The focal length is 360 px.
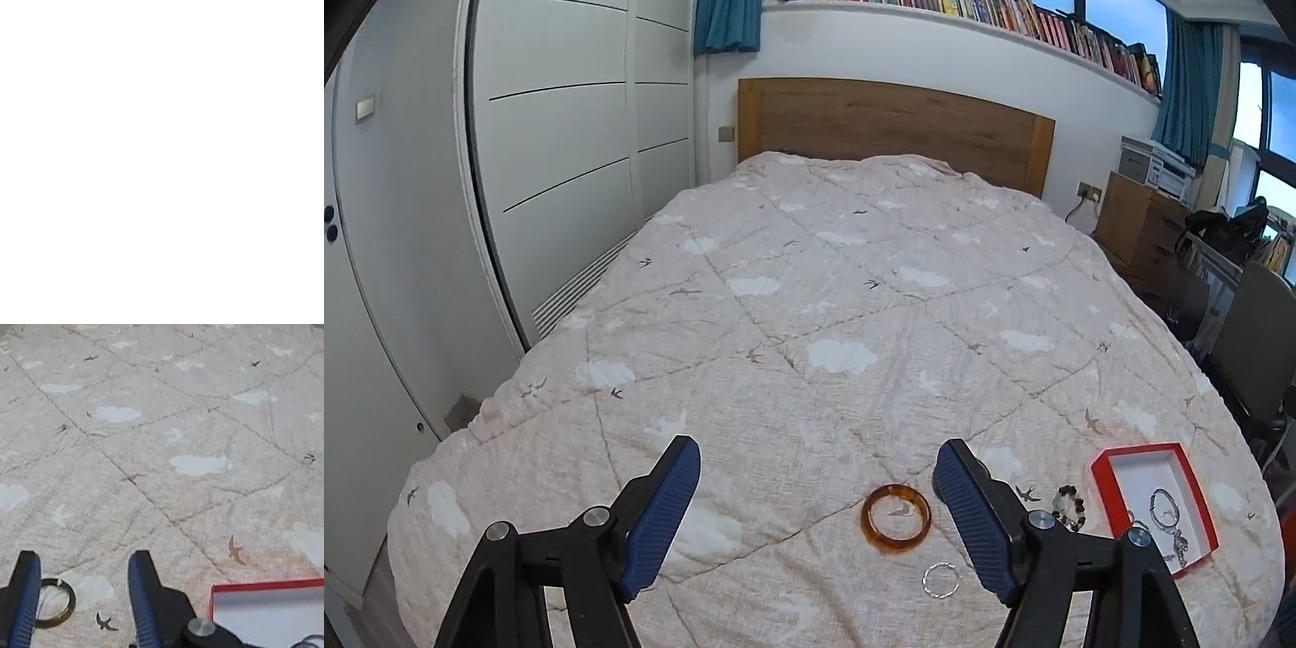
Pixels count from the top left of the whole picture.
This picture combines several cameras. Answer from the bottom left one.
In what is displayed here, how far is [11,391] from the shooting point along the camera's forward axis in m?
0.974

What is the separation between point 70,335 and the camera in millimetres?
1295

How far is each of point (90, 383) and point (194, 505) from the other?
575mm

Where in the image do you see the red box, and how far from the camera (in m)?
[282, 585], 0.419 m

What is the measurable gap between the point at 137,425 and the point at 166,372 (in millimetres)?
309

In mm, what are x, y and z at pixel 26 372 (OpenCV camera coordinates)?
(-435, -373, 1071)

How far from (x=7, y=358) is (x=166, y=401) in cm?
70.0

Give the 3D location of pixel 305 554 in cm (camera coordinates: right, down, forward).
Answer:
(20.9, 9.8, 48.3)

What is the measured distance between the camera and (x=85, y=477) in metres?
0.648

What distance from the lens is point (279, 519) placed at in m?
0.550

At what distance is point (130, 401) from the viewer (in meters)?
0.884

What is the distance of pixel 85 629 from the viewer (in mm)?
412

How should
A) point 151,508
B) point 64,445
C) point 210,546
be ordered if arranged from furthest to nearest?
point 64,445 > point 151,508 > point 210,546

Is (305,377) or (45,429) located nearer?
(45,429)

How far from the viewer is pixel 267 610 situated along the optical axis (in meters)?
0.425

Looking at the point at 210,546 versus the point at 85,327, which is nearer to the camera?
the point at 210,546

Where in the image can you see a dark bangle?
[70,607]

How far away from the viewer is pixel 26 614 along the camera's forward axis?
0.277 ft

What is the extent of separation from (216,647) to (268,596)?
0.385 metres
